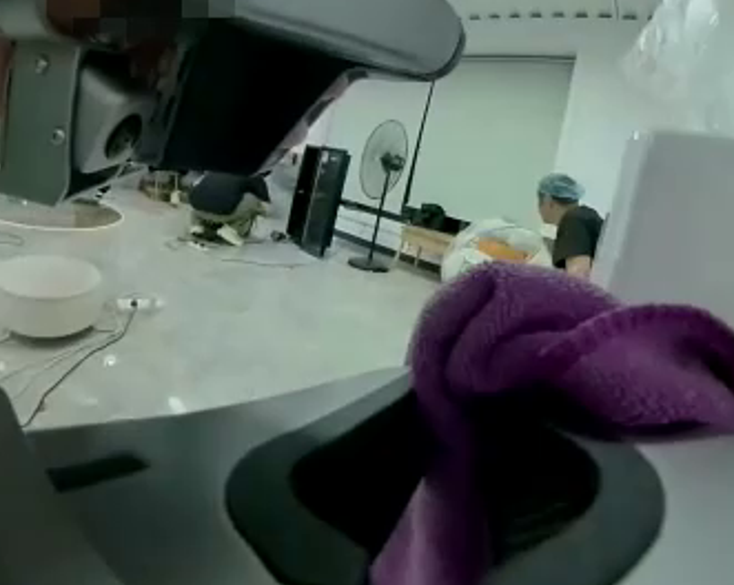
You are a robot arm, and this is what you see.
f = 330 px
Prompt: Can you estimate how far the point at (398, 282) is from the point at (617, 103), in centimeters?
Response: 267.5 centimeters.

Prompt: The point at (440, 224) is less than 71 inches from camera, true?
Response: No.

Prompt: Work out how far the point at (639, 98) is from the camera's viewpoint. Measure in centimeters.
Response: 199.2 centimeters.

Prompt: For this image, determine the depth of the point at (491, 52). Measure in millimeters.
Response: 2890 millimeters.

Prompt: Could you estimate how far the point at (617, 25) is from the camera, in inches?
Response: 75.9 inches.

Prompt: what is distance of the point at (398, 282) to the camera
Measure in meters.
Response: 3.050 meters.

